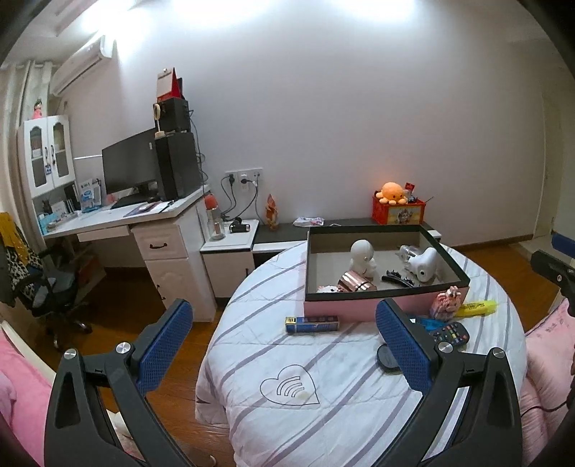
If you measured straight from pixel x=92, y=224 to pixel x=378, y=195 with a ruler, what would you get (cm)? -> 175.8 cm.
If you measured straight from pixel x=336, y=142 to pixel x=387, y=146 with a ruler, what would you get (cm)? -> 35.9 cm.
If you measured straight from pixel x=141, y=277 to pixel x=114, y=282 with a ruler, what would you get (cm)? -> 35.0 cm.
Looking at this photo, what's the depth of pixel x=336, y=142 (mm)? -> 1271 mm.
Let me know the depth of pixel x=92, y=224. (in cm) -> 94.8 cm.
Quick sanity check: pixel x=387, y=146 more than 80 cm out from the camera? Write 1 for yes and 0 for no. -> 1
